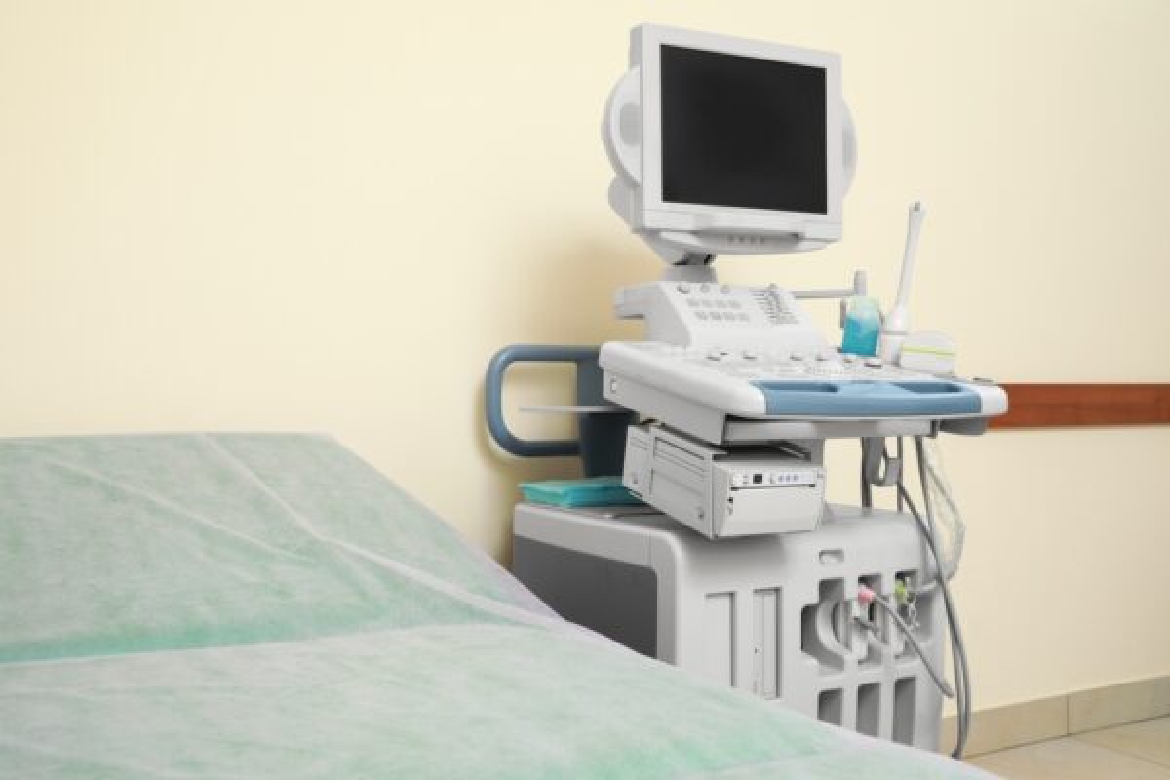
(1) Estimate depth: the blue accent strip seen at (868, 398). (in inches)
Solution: Its depth is about 115.3 inches.
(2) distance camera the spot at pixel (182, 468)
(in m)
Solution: Estimated at 2.848 metres.
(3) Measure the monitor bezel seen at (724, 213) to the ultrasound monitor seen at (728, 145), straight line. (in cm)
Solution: roughly 12.5 centimetres
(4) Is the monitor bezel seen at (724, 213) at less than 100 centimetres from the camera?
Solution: no
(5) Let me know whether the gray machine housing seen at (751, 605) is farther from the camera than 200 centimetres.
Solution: yes
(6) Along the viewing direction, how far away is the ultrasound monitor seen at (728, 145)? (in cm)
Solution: The camera is 327.4 centimetres from the ultrasound monitor seen at (728, 145).
